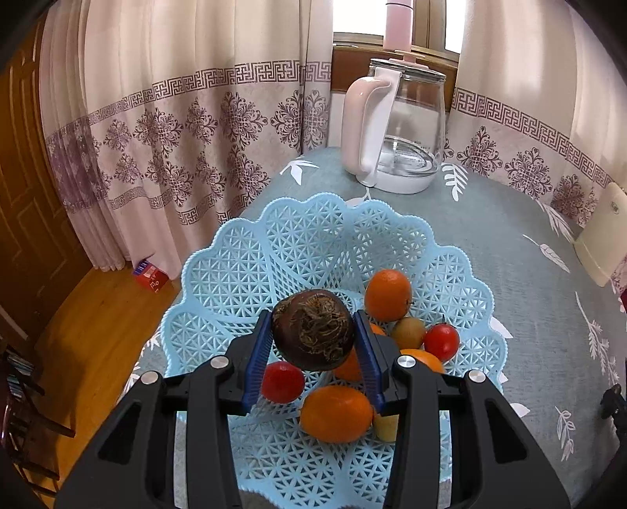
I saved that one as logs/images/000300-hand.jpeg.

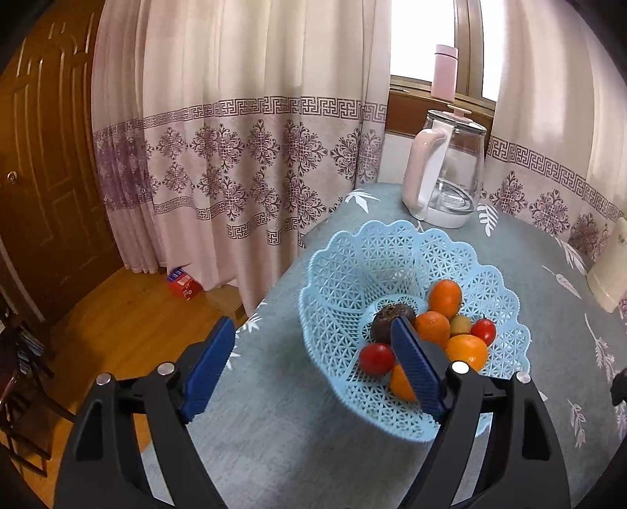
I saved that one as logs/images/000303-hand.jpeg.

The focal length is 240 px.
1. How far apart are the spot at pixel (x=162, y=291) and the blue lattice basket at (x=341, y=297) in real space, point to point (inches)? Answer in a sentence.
The straight-line distance between the spot at pixel (x=162, y=291) and the blue lattice basket at (x=341, y=297) is 51.4 inches.
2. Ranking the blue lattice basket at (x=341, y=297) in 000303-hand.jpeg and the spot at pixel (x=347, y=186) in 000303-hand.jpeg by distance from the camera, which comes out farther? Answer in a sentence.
Of the blue lattice basket at (x=341, y=297) in 000303-hand.jpeg and the spot at pixel (x=347, y=186) in 000303-hand.jpeg, the more distant from the viewpoint is the spot at pixel (x=347, y=186) in 000303-hand.jpeg.
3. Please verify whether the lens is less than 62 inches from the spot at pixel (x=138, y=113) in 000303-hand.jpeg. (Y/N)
Y
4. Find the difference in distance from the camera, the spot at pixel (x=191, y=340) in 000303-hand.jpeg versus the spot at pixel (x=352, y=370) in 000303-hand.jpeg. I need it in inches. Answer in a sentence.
Relative to the camera, the spot at pixel (x=191, y=340) in 000303-hand.jpeg is deeper than the spot at pixel (x=352, y=370) in 000303-hand.jpeg by 31.0 inches.
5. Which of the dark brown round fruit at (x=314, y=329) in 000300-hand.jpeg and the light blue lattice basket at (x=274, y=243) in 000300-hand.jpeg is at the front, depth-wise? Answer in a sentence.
For the dark brown round fruit at (x=314, y=329) in 000300-hand.jpeg versus the light blue lattice basket at (x=274, y=243) in 000300-hand.jpeg, closer to the camera is the dark brown round fruit.
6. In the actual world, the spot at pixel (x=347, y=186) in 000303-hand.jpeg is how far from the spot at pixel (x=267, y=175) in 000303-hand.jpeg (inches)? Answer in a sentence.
The straight-line distance between the spot at pixel (x=347, y=186) in 000303-hand.jpeg and the spot at pixel (x=267, y=175) in 000303-hand.jpeg is 8.9 inches.
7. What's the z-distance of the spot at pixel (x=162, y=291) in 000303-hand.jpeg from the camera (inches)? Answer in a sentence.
The spot at pixel (x=162, y=291) in 000303-hand.jpeg is at a depth of 46.2 inches.
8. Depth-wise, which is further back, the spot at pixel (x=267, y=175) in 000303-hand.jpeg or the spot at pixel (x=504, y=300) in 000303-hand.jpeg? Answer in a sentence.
Of the two, the spot at pixel (x=267, y=175) in 000303-hand.jpeg and the spot at pixel (x=504, y=300) in 000303-hand.jpeg, the farther is the spot at pixel (x=267, y=175) in 000303-hand.jpeg.
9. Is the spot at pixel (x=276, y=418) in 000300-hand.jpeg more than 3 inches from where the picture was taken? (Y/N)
Y
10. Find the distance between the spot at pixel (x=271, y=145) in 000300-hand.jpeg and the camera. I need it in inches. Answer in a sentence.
The camera is separated from the spot at pixel (x=271, y=145) in 000300-hand.jpeg by 20.3 inches.
